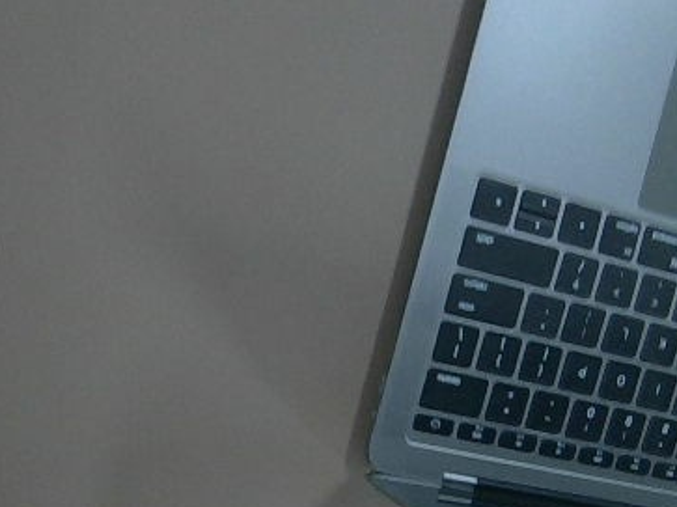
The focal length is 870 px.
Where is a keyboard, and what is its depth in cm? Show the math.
Pixel: (614, 343)
Endpoints: (633, 473), (676, 233)
Apparent size = √((676 - 633)² + (473 - 233)²) = 244 px
True size ≈ 9.5 cm
Distance = focal length · true size / apparent size = 870 · 9.5 / 244 = 33.9 cm
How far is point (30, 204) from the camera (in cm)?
27.5
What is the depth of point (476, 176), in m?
0.305
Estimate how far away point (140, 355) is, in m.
0.296
